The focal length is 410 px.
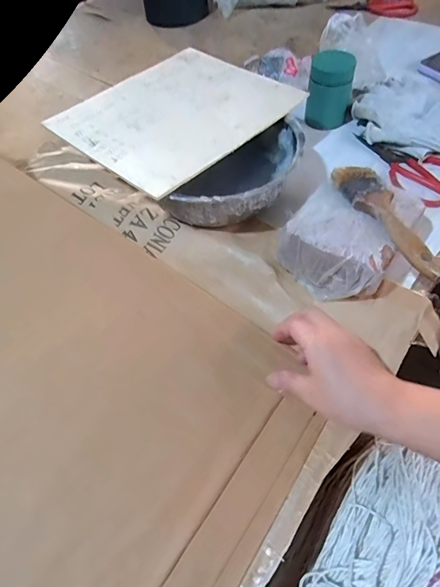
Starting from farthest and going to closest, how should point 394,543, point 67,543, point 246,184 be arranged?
point 246,184
point 394,543
point 67,543

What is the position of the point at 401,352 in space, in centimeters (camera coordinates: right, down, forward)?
(17.9, 5.8, 40.0)

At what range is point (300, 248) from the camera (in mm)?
432

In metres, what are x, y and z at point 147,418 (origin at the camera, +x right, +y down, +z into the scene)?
(-0.065, 0.112, 0.364)

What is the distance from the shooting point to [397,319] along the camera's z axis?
422 mm

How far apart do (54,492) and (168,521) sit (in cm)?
9.6

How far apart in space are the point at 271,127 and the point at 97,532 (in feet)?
1.644

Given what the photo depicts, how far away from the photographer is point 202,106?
0.547 metres

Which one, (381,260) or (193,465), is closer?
(193,465)

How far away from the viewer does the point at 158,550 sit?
31.4 centimetres

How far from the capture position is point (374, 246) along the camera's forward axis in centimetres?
41.5

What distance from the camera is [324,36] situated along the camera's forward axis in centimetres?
69.0

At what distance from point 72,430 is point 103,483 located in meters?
0.051

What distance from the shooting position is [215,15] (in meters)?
0.945

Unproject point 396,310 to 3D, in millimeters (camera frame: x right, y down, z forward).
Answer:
(186, 18, 430)

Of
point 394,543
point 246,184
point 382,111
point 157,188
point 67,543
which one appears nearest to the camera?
point 67,543

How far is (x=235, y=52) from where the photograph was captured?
2.828ft

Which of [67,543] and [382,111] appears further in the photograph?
[382,111]

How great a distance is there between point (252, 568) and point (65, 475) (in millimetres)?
166

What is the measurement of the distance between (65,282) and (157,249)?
0.441 feet

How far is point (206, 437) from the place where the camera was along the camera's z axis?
0.360 metres

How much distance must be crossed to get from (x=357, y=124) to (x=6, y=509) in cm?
66.8

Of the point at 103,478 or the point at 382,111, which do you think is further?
the point at 382,111
